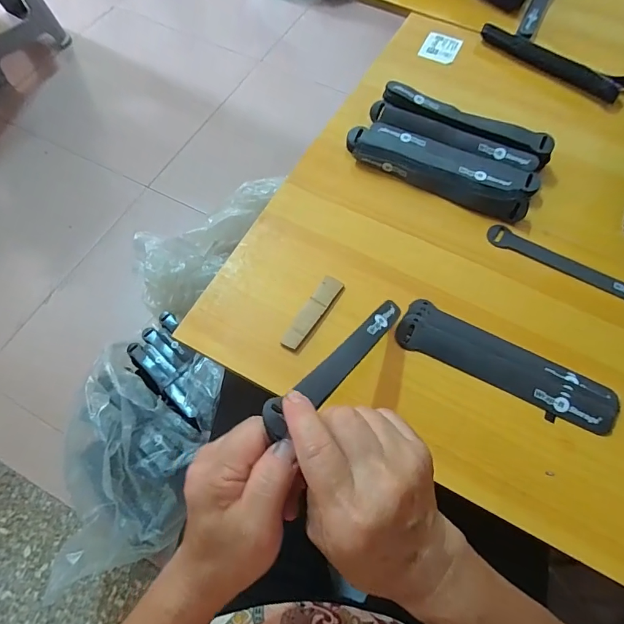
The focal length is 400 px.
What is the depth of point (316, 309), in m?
0.391
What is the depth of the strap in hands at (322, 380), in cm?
30.2
